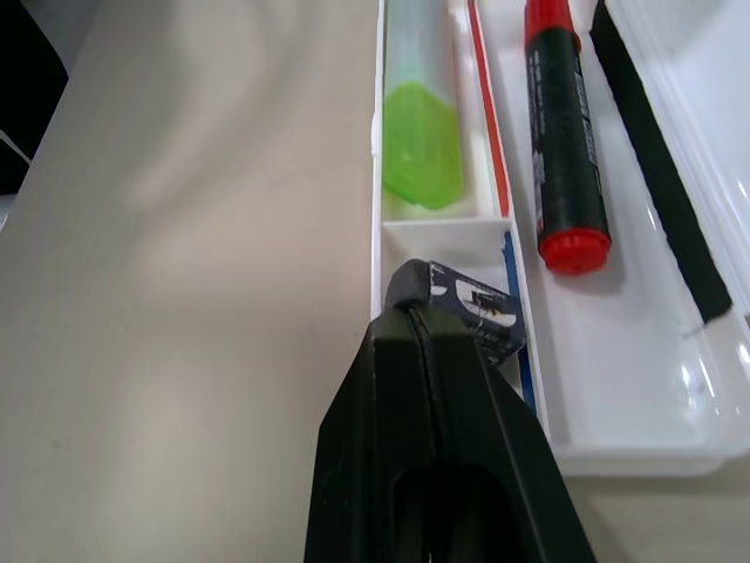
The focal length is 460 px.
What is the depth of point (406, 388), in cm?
6.5
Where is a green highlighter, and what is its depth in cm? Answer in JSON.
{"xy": [423, 175], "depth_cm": 13.0}
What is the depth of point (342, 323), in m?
0.13
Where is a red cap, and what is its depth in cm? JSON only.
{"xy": [577, 251], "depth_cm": 11.6}
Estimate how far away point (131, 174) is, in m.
0.17
